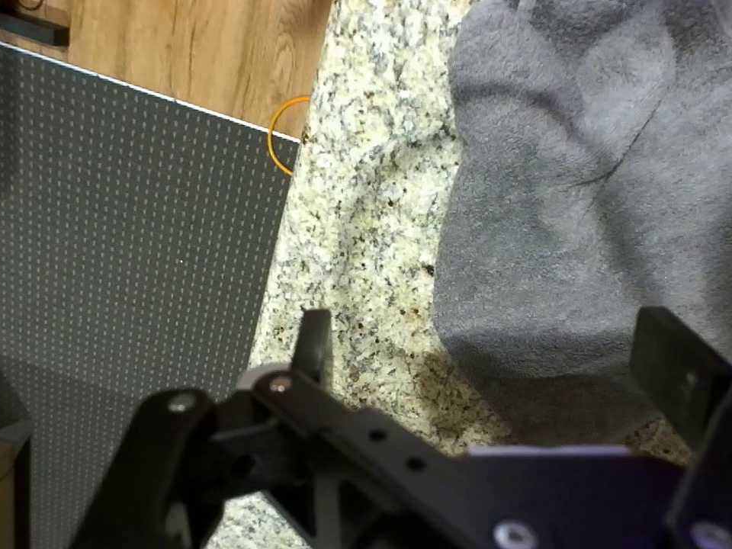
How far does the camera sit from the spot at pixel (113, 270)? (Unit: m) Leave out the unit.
1.620
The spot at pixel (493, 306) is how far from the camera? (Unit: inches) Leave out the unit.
18.4
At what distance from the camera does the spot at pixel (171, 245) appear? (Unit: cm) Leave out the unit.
156.1
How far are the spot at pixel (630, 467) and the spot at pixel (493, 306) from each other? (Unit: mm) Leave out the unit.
379
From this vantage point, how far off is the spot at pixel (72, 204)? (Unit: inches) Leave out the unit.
60.8
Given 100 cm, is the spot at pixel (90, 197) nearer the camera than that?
no
